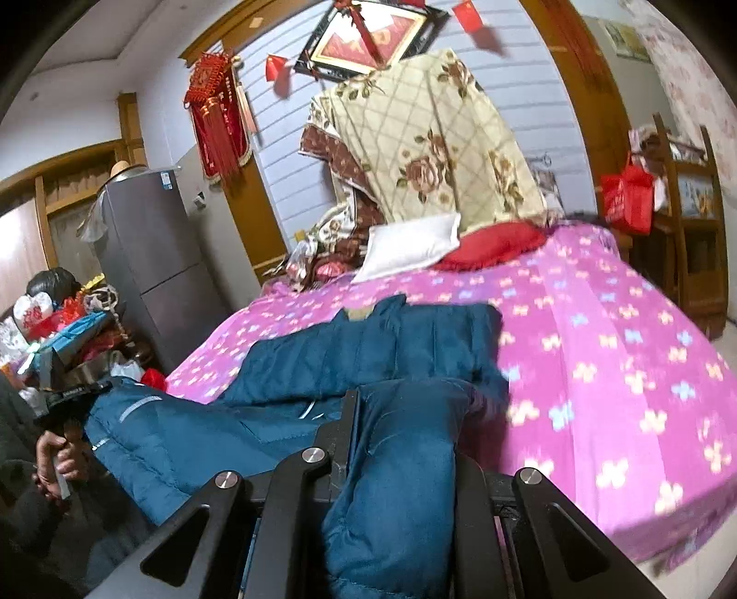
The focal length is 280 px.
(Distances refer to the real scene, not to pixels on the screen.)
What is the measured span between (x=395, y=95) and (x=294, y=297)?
41.97 inches

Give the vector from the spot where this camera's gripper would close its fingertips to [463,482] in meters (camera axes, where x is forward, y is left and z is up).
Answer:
(-0.060, -0.025, -0.007)

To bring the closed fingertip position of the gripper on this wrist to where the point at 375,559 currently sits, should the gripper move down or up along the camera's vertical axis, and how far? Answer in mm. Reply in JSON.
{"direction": "down", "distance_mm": 18}

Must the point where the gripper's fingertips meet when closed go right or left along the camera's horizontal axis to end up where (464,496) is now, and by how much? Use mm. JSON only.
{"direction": "right", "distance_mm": 24}

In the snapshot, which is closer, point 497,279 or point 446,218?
point 497,279

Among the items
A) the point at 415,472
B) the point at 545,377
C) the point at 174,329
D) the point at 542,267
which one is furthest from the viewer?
the point at 174,329

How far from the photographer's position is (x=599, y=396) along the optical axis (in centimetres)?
27.5

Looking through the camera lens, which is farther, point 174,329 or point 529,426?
point 174,329

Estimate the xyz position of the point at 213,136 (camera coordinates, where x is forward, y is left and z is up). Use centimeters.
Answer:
(136.7, 104.9, 127.4)

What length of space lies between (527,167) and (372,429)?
1.182m

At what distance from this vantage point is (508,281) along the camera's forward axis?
675 millimetres

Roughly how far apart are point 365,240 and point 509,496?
1.321m

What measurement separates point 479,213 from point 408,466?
1.366m

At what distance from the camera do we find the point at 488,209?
1.185 meters

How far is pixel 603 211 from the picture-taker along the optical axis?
1000 millimetres

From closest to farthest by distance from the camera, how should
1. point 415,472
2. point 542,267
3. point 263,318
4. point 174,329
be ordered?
point 415,472
point 542,267
point 263,318
point 174,329

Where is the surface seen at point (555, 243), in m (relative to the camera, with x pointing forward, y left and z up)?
(0.774, -0.615, 0.279)

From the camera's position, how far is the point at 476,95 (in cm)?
83.5

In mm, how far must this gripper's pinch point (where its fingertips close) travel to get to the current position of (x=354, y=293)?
872

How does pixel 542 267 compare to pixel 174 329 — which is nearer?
pixel 542 267

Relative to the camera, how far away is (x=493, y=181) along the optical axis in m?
1.096

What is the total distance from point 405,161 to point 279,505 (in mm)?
1355

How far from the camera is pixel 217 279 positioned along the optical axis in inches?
79.58

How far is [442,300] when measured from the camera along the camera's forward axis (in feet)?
2.292

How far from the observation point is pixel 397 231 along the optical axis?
3.795ft

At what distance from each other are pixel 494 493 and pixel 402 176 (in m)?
1.339

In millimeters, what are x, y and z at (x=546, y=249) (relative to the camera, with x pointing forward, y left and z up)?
(788, -581, 259)
